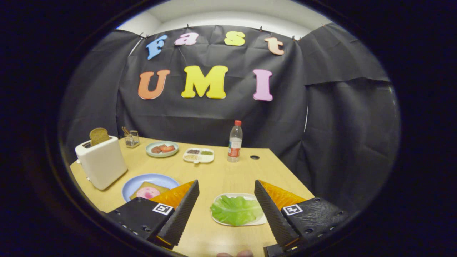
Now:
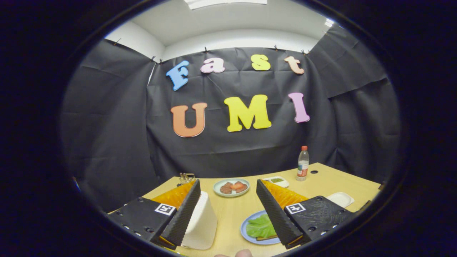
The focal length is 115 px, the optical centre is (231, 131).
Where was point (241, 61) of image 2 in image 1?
[215, 36]
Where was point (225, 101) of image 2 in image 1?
[185, 69]
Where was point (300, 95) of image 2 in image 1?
[268, 73]
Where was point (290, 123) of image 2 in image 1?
[246, 98]
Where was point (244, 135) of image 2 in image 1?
[196, 103]
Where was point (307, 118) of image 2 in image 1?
[269, 98]
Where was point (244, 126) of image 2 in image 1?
[197, 93]
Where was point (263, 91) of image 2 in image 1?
[226, 63]
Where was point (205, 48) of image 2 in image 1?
[187, 25]
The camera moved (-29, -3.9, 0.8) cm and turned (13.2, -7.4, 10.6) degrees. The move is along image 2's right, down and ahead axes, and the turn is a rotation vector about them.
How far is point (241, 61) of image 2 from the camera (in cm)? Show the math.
In image 1: (215, 36)
Lens distortion: too large to triangulate
Estimated depth ≈ 87.2 cm
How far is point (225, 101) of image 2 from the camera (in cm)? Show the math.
In image 1: (185, 69)
Lens distortion: too large to triangulate
Estimated depth ≈ 87.1 cm
